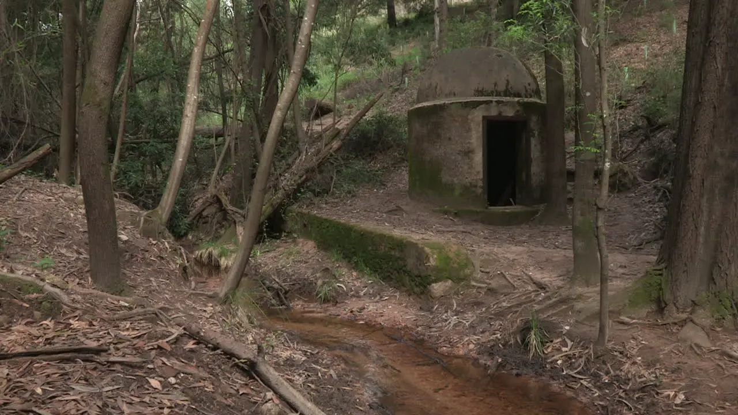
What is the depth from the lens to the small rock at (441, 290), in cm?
868.8
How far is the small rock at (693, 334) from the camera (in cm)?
565.6
